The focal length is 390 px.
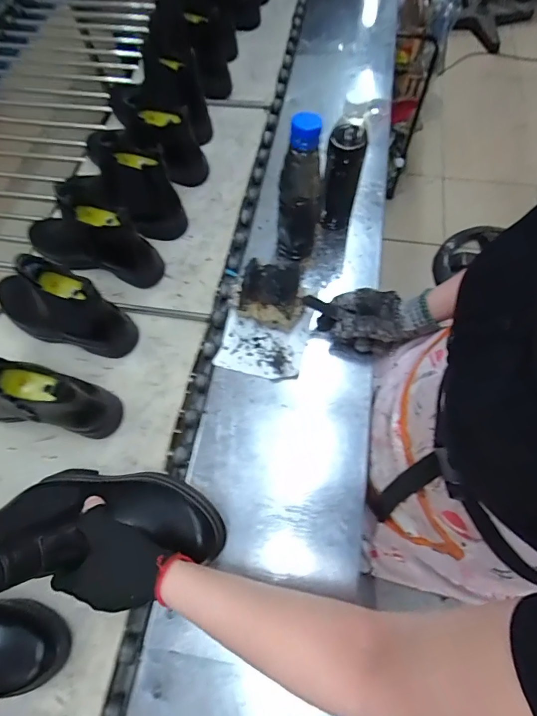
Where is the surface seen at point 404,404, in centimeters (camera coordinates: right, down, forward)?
(15.8, 5.4, 45.4)

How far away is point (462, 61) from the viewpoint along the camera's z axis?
1863 millimetres

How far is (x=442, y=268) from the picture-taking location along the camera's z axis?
158.3 centimetres

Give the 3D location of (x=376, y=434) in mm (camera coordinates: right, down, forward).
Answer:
(138, 98, 500)

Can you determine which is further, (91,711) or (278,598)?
(91,711)

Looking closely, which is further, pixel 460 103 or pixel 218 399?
pixel 460 103

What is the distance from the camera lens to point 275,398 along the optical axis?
562mm

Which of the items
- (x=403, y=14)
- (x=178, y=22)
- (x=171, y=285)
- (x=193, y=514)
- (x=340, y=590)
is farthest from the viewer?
(x=403, y=14)

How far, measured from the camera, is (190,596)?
0.343m

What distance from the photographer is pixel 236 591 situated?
1.152 feet

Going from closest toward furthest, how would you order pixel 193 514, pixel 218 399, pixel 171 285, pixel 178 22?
pixel 193 514 < pixel 218 399 < pixel 171 285 < pixel 178 22

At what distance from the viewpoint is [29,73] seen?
963 mm

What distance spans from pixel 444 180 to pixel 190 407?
1.690m

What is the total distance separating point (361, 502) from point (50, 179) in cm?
86.0

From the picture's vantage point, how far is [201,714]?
41.3 cm

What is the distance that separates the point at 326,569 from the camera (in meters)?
0.482

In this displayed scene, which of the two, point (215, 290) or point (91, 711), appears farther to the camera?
point (215, 290)

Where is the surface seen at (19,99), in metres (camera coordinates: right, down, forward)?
(-0.587, -0.611, 0.924)

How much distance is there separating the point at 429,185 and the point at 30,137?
1551 millimetres

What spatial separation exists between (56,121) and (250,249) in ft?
2.002

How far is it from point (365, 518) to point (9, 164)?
969 millimetres

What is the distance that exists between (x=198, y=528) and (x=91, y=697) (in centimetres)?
23.0

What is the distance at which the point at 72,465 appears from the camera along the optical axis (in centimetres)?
55.3
